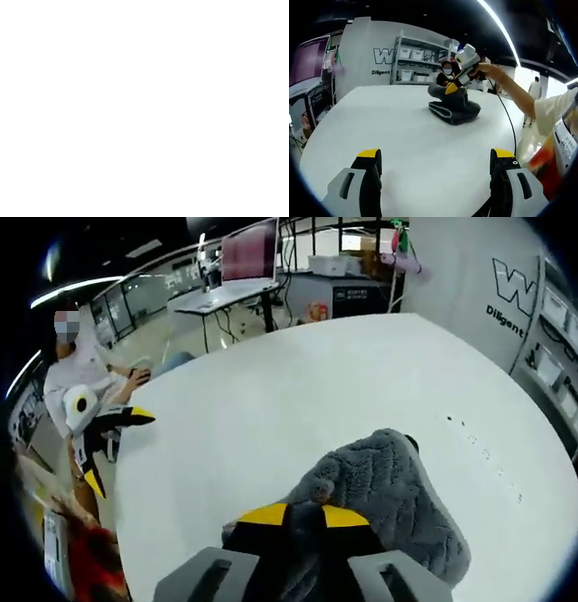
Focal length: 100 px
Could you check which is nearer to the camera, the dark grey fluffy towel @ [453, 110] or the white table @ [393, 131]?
The white table
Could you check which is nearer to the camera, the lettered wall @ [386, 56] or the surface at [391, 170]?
The surface at [391, 170]
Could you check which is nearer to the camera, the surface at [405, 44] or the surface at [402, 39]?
The surface at [402, 39]
